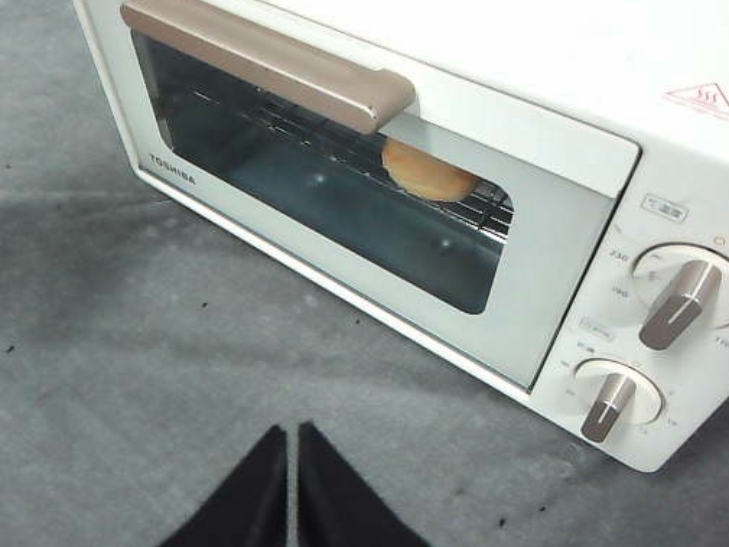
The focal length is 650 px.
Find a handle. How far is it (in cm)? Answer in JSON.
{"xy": [355, 95], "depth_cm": 23.1}
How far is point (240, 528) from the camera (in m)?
0.08
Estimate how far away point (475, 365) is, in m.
0.34
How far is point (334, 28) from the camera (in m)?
0.25
